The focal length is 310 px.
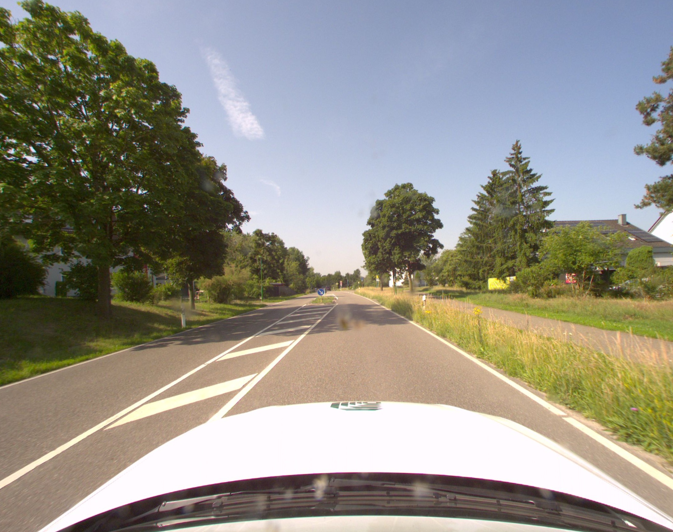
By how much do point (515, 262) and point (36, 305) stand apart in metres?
41.1

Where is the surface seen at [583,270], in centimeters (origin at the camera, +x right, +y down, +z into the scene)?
(1489, 30, 1782)

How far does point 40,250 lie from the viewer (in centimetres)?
1296

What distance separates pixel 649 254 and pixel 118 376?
4551 cm

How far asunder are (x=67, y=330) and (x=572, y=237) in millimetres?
23299

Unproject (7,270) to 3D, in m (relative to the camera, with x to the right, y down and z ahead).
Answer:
(-11.77, 0.22, 11.78)

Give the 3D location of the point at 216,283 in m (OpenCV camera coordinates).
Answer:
(-9.44, 1.46, 25.15)

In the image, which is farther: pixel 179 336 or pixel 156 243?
pixel 156 243

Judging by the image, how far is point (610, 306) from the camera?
35.9 ft

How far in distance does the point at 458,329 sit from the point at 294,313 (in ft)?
38.1

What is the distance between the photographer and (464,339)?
7.23 meters

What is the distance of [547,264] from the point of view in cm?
1752

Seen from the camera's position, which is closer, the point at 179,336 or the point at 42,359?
the point at 42,359

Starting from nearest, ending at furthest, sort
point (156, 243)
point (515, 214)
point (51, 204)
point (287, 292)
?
point (51, 204)
point (156, 243)
point (515, 214)
point (287, 292)

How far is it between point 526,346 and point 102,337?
1251 centimetres

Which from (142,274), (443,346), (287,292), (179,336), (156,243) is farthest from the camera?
(287,292)

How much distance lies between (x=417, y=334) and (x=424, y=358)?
10.7 feet

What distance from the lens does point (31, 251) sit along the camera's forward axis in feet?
41.1

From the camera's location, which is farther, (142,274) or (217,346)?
(142,274)

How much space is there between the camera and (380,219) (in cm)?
2549

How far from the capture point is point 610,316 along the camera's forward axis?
1028cm

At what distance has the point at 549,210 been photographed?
108 ft

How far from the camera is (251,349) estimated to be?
7763 millimetres
